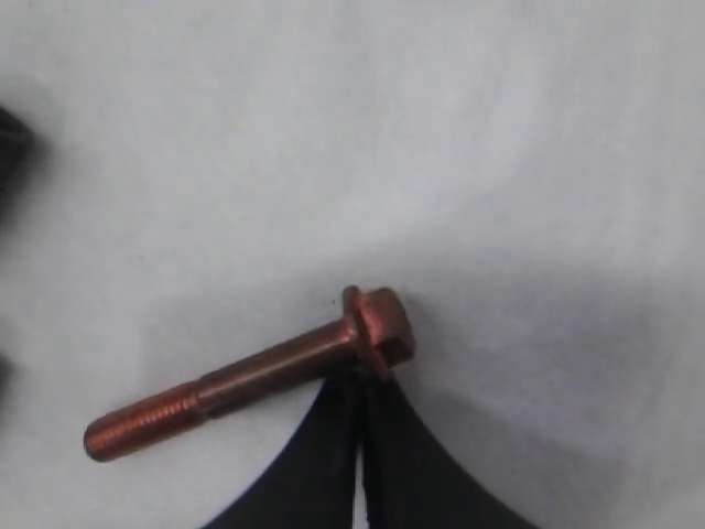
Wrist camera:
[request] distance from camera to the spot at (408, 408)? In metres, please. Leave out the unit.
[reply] 0.091
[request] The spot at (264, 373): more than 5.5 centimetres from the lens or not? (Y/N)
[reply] Y.
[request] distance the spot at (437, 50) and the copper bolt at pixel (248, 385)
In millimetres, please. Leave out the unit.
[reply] 80
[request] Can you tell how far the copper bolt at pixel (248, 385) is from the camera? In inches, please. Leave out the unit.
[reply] 4.3
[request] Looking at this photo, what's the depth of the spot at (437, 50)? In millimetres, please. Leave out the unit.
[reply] 114
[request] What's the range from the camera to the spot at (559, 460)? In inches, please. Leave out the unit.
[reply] 4.9
